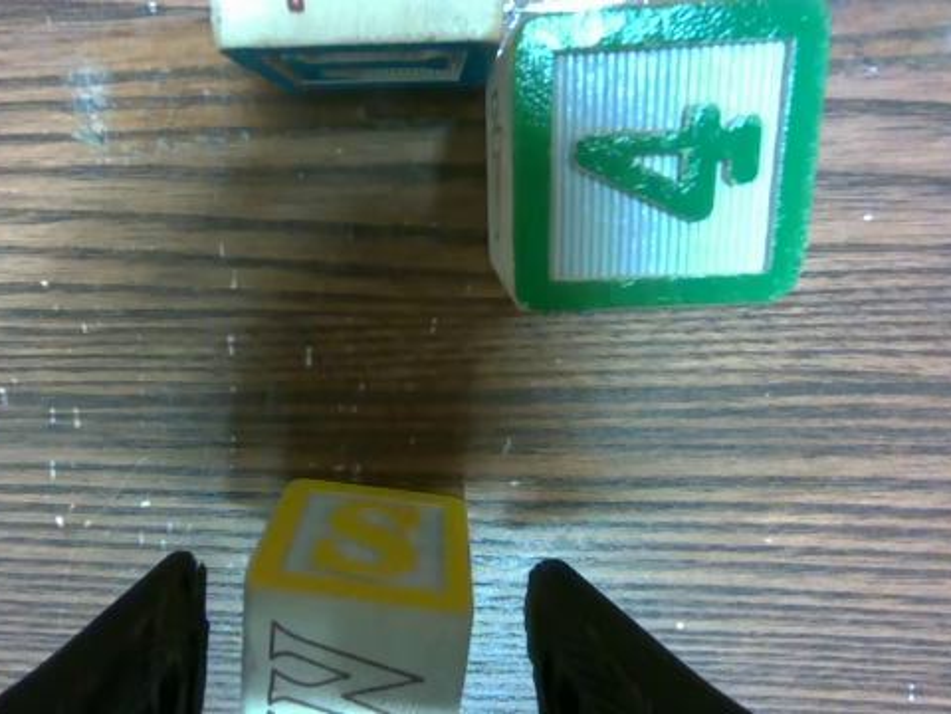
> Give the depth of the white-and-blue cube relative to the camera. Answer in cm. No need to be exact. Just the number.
6
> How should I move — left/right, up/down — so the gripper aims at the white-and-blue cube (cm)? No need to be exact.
0 to the left, 7 up
